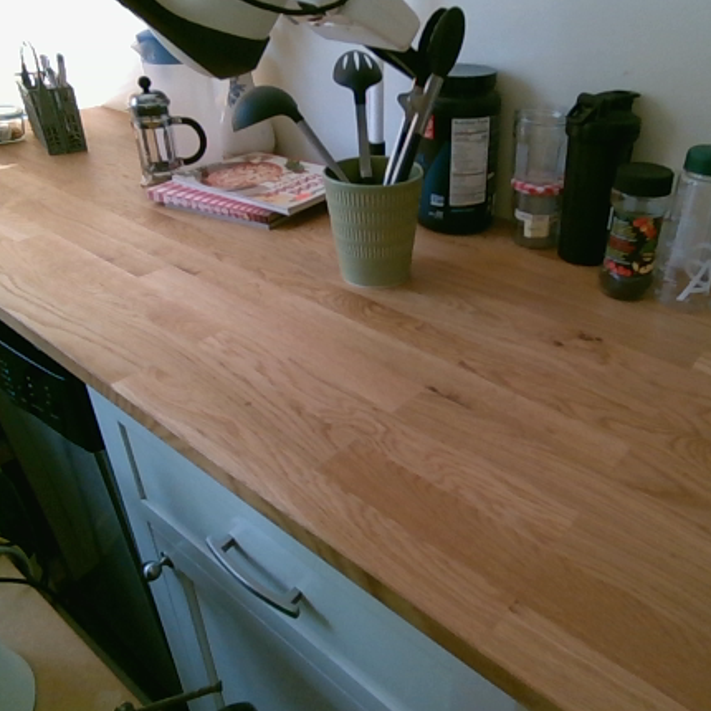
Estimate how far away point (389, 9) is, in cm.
63.7
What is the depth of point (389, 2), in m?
0.634
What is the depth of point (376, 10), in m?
0.632
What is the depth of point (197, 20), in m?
0.529
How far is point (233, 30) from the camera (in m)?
0.546
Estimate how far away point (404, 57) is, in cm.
75.4
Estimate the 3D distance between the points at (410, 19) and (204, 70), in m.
0.214
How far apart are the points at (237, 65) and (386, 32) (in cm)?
16.2
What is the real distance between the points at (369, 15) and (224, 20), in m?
0.155
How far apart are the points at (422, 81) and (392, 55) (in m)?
0.059
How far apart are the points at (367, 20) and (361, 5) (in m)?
0.014
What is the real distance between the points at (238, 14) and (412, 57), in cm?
26.9
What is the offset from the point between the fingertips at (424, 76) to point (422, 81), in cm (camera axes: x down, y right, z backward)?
1.0, -0.2, 1.1
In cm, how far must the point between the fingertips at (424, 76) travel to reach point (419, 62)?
2.9
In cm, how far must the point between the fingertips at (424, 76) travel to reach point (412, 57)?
4.1
